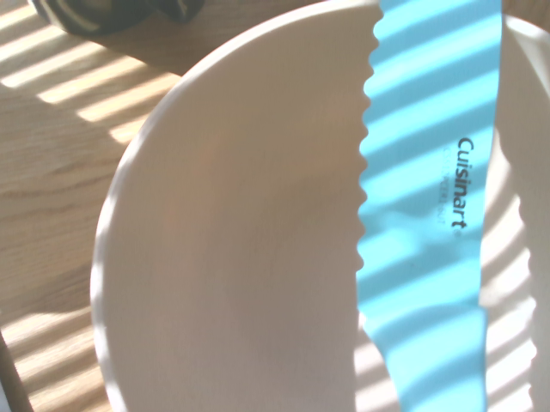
The point at column 507, row 64 sits 21 cm from the camera.
The z-distance from the camera to the point at column 530, row 278 is 23 cm.
The camera is separated from the point at column 295, row 337 by 24 cm.
Comparing the point at column 238, row 58 and the point at column 217, row 33, the more distant object is the point at column 217, row 33.
